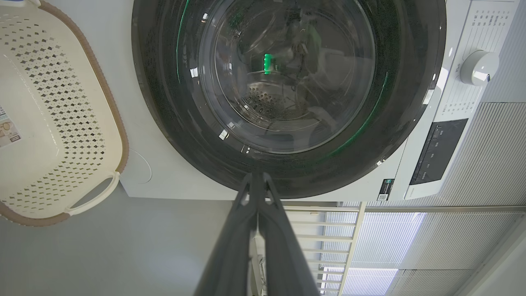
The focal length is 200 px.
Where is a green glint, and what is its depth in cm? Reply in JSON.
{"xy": [267, 60], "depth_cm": 34.0}
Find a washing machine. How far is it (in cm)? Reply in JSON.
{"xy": [298, 89], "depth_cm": 35.5}
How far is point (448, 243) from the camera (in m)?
1.423
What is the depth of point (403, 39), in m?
0.255
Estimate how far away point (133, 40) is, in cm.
29.2
